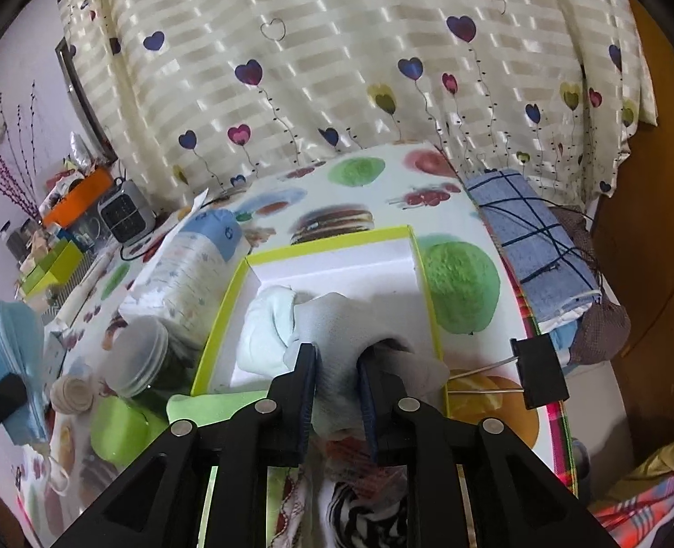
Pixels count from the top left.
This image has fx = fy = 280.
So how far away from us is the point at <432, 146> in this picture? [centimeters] Maybe 39.0 cm.
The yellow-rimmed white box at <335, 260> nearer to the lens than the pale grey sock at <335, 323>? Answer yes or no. no
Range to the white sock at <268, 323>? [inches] It's roughly 6.3 in from the lens.
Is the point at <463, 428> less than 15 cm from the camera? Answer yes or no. yes
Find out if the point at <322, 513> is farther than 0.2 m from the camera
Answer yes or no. no
